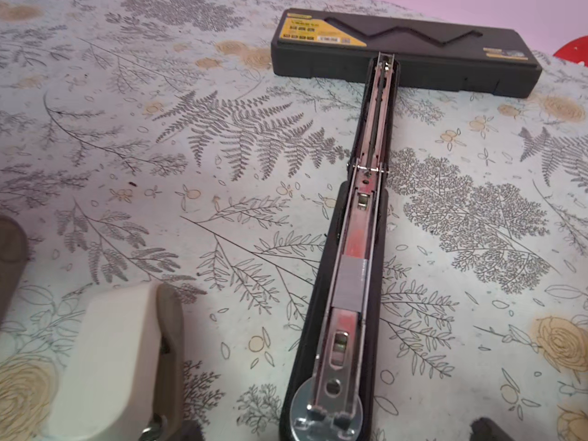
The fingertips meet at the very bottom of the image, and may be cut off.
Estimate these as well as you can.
In the image from the wrist camera, what shift lines the gripper up on the opened stapler near (x=322, y=337) in mm?
4 mm left; 13 mm up

